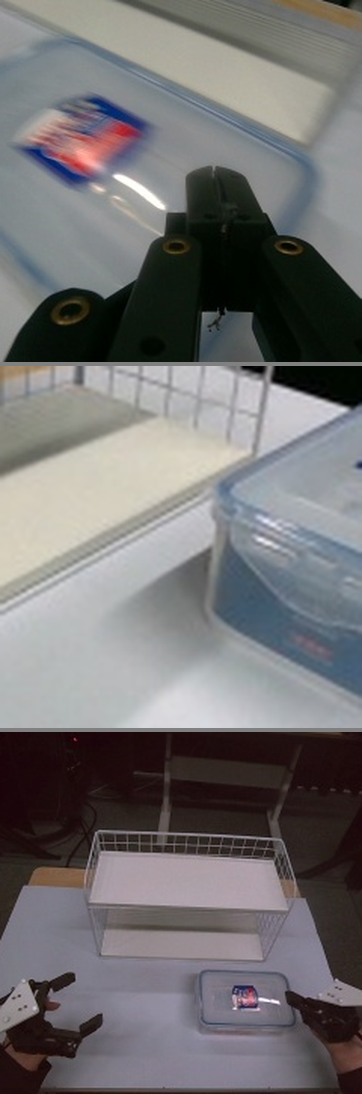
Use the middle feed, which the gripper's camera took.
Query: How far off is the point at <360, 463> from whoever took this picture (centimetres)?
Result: 39.2 centimetres
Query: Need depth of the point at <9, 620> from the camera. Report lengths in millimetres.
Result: 356 millimetres
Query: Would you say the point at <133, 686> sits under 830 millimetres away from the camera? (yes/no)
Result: Yes
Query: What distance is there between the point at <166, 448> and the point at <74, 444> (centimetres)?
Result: 5.9 centimetres
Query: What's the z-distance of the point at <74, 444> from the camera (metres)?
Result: 0.493 metres
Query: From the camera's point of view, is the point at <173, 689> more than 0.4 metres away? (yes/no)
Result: No
